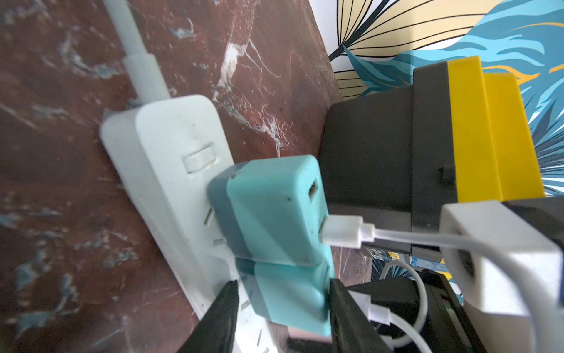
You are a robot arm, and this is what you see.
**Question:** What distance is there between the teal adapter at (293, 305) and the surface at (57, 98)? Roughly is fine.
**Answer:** 12 centimetres

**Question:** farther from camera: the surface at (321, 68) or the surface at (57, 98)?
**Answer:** the surface at (321, 68)

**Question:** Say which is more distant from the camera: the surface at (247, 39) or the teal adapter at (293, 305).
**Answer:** the surface at (247, 39)

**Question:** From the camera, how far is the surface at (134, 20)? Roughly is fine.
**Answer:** 9 centimetres

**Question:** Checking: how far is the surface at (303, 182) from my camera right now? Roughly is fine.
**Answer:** 7 centimetres

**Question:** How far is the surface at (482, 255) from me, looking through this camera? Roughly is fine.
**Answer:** 7 centimetres

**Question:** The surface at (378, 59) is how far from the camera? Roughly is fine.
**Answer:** 32 centimetres

